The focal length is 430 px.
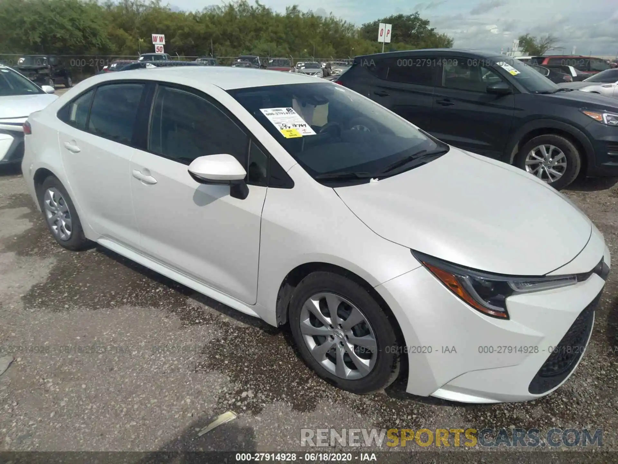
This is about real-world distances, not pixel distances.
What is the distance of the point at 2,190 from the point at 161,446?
5264 mm

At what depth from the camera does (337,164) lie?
97.4 inches

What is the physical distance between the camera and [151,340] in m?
2.82

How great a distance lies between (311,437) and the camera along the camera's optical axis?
2.13m

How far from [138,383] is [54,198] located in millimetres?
2215

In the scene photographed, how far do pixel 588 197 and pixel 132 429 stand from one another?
558 centimetres

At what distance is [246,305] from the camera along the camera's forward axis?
2635mm

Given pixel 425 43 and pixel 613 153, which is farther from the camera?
pixel 425 43

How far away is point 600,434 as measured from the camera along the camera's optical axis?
2117 mm

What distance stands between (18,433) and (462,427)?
2203 millimetres

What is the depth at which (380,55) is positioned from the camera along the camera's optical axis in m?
6.64

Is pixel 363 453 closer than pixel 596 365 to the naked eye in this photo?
Yes

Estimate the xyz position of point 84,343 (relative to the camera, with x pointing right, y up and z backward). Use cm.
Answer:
(-145, -72, -280)

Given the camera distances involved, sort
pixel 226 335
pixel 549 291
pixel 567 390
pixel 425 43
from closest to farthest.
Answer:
pixel 549 291 → pixel 567 390 → pixel 226 335 → pixel 425 43

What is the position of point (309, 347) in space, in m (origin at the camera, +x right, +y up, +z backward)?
(0.00, -0.65, -2.42)

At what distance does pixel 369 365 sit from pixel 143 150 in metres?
2.02

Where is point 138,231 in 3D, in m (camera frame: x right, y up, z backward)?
(-1.22, 0.00, -3.10)

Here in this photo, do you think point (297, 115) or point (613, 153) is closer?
point (297, 115)

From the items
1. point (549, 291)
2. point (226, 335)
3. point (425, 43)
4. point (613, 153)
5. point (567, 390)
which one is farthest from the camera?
point (425, 43)

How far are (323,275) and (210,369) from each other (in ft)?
3.13

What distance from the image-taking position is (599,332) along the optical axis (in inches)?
112

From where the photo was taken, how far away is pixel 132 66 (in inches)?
799

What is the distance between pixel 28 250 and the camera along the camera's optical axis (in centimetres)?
409
